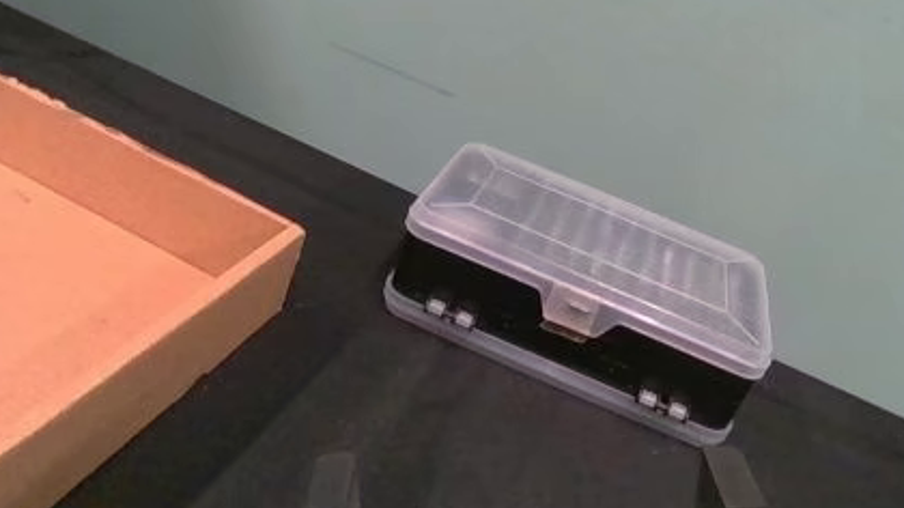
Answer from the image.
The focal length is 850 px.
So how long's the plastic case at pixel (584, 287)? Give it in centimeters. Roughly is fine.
15 cm
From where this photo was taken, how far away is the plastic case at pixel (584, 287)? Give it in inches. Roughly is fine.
13 in
